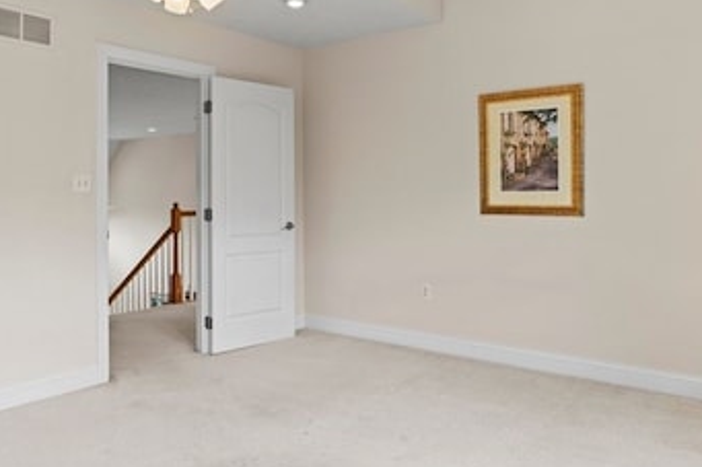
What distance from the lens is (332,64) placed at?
5318 millimetres

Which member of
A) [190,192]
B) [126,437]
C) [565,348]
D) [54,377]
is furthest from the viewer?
[190,192]

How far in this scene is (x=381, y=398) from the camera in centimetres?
376

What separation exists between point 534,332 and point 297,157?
8.08 ft

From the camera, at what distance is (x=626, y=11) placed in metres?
3.98

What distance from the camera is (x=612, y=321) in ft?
13.7

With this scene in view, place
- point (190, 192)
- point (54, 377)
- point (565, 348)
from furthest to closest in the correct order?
1. point (190, 192)
2. point (565, 348)
3. point (54, 377)

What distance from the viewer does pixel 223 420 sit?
130 inches

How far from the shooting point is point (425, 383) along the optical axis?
407 centimetres

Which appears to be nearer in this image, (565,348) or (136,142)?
(565,348)

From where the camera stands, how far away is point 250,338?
4916 millimetres

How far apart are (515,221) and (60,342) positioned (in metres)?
3.18

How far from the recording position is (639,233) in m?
4.05

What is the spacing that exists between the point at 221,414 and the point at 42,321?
1.27m

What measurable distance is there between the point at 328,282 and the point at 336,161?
109 cm

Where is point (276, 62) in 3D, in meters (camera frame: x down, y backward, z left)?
(-1.51, -5.23, 0.66)

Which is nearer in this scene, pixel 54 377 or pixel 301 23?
pixel 54 377

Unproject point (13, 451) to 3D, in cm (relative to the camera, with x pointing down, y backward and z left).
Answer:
(104, -284, 161)

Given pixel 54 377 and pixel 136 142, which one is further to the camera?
pixel 136 142

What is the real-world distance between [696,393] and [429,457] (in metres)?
1.95

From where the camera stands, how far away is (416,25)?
4.75 metres

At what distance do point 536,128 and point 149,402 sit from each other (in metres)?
3.12

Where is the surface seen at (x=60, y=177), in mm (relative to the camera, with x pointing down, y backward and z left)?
(-350, -3648, 1827)
